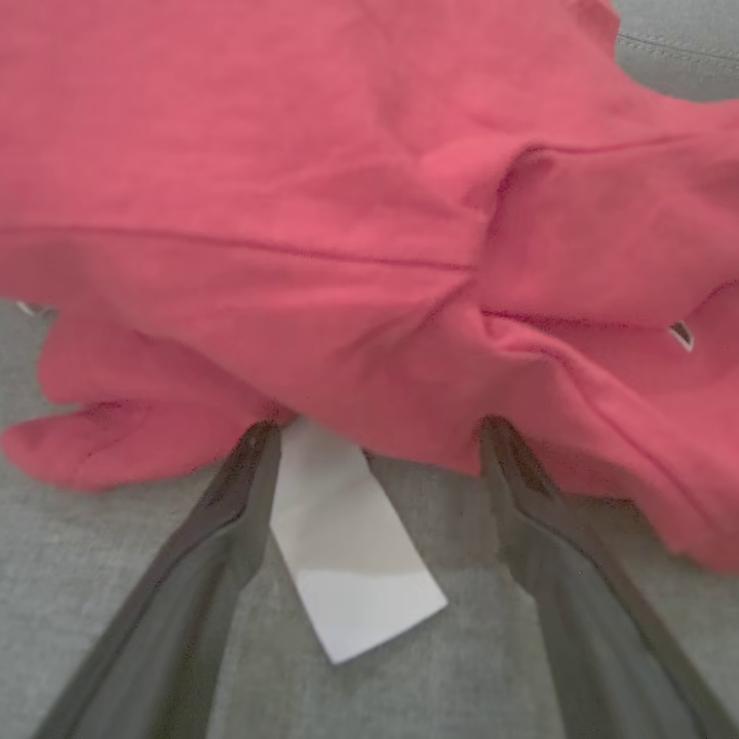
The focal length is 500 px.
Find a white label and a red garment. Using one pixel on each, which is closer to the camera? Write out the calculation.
White label: pixel (352, 548), depth: about 10.6 cm
Red garment: pixel (357, 226), depth: about 7.4 cm
Compare the depths: 7.4 < 10.6
Closer: red garment
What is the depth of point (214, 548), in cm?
7.4
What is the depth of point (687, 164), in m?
0.090
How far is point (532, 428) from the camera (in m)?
0.092
